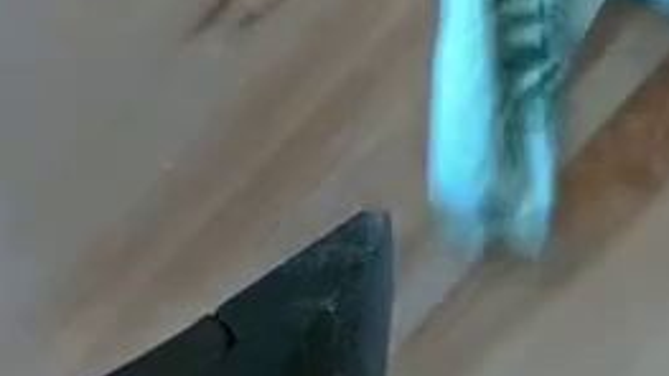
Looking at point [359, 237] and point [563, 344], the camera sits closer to point [359, 237].
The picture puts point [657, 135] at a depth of 5 inches.
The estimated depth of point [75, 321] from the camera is 4 inches.
